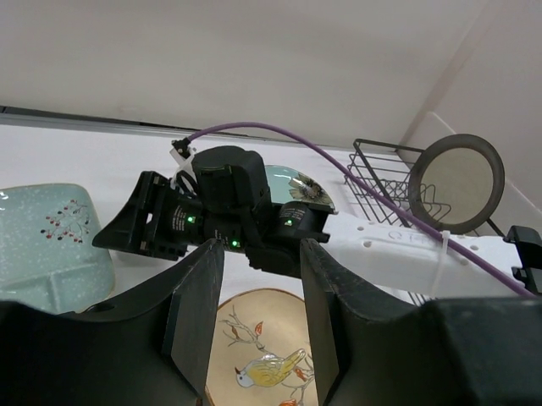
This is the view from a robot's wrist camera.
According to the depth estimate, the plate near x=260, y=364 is 42 centimetres from the camera.
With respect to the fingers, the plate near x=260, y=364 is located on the left.
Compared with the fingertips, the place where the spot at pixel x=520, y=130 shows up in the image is higher.
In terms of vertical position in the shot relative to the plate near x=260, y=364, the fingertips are further up.
